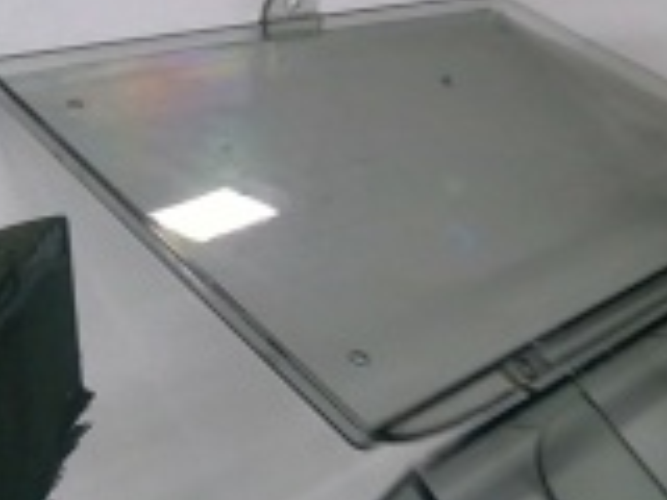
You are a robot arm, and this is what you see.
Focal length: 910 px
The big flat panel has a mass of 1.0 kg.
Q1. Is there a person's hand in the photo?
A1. No, there isn't

Q2. Give me the depth of the lid at pixel 414,197. Roughly is fine. Tell me briefly.
A2. Roughly 23 centimetres from the viewpoint.

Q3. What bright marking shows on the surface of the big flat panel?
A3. A white four-sided reflection

Q4. Can you tell how far the spot at pixel 510,397 is from the camera? Roughly is fine. Tell me briefly.
A4. Somewhere near 14 centimetres.

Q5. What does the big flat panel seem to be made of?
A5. It seems to be made of clear plastic.

Q6. If you stretched a string from the spot at pixel 356,185 straight to the spot at pixel 331,493, how long would it be? Roughly is fine. Tell me briefly.
A6. approx 8 centimetres

Q7. Can you tell how far the spot at pixel 331,493 is from the camera? Roughly is fine. Tell me briefly.
A7. Looks like 17 centimetres.

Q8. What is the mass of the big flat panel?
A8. The big flat panel has a mass of 1.0 kg.

